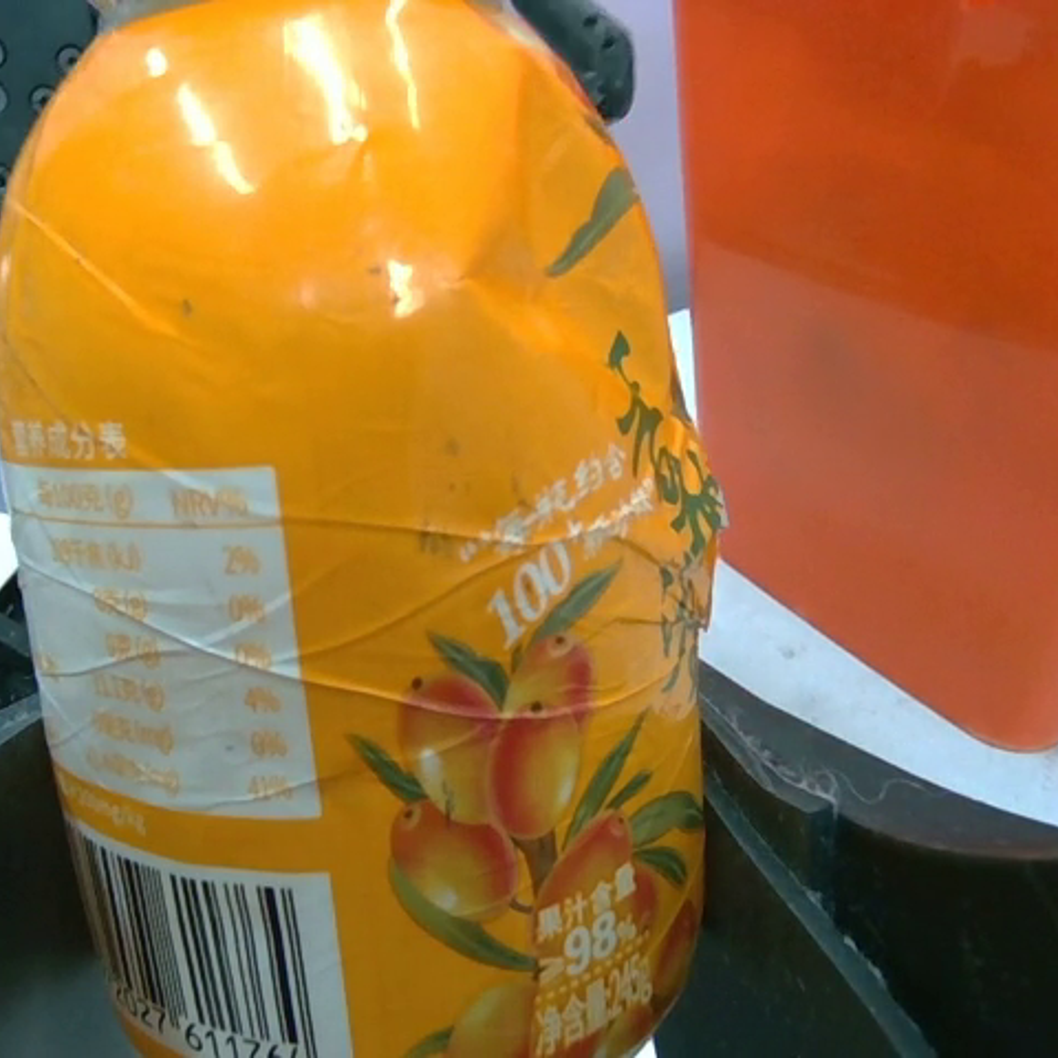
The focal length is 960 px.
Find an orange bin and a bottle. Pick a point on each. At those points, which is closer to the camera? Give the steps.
Orange bin: at (1030, 188), depth: about 31.0 cm
Bottle: at (369, 497), depth: about 6.9 cm
Depths: 6.9 < 31.0
Closer to the camera: bottle
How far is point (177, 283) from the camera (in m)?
0.07
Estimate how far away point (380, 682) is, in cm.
7.1
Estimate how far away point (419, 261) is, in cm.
6.8
